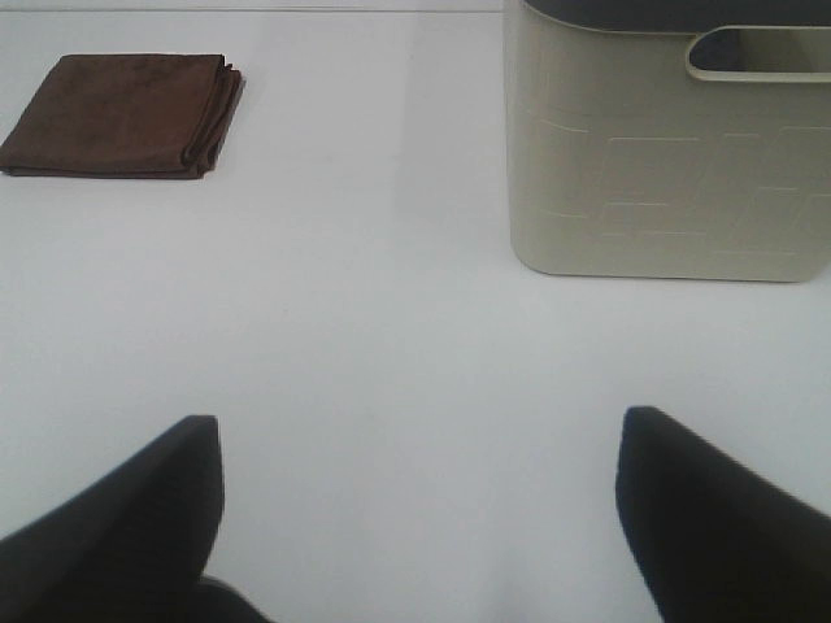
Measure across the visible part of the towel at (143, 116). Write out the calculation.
Physical size ~ 17.3 cm
Endpoints: (21, 116), (230, 116)
Size in the image = 230 - 21 = 209 px
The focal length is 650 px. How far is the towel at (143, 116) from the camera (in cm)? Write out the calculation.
Depth = focal length * physical size / size in the image = 650 * 17.3 / 209 = 53.8 cm
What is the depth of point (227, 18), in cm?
69.1
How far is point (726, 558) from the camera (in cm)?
8.5
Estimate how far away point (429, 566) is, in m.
0.341
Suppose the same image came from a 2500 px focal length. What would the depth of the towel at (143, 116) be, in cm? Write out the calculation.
Depth = focal length * physical size / size in the image = 2500 * 17.3 / 209 = 206.9 cm
